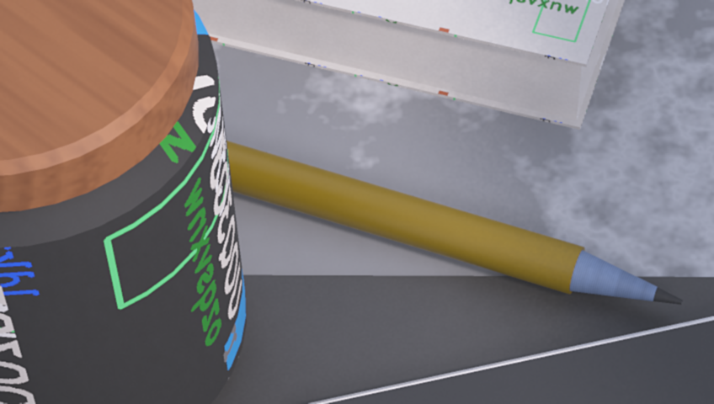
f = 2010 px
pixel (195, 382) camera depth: 45.0 cm
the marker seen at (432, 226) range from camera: 48.6 cm
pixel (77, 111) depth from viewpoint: 38.0 cm
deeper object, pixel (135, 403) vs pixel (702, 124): Pixel (702, 124)
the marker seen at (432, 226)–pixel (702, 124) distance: 8.2 cm
